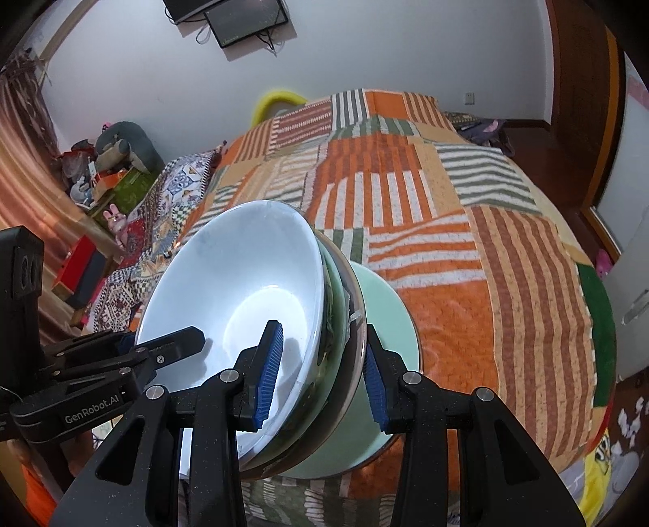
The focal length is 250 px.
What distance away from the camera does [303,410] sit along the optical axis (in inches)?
3.29

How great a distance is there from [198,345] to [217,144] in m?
1.65

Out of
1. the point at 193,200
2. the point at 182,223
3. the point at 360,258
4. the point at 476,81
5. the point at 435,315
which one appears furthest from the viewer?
the point at 476,81

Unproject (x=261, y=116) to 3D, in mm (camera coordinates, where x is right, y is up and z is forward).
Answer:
(-338, 924, 1287)

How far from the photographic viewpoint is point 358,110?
571 millimetres

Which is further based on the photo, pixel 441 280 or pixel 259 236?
pixel 441 280

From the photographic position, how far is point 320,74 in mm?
1116

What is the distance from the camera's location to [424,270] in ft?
0.71

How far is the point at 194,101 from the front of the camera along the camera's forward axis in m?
1.15

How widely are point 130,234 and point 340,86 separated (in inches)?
53.01

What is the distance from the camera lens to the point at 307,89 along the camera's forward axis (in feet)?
3.91

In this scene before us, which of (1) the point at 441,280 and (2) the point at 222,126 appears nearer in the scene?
(1) the point at 441,280

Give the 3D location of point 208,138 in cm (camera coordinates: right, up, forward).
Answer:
(-71.3, 86.2, 136.5)

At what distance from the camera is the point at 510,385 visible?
0.459 feet

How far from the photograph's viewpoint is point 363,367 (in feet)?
0.31

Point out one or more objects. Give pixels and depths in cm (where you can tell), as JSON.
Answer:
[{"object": "screen", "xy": [243, 20]}, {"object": "pale green plate", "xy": [385, 324], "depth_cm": 17.9}]

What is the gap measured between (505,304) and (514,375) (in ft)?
0.20

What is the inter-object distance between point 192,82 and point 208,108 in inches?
8.65
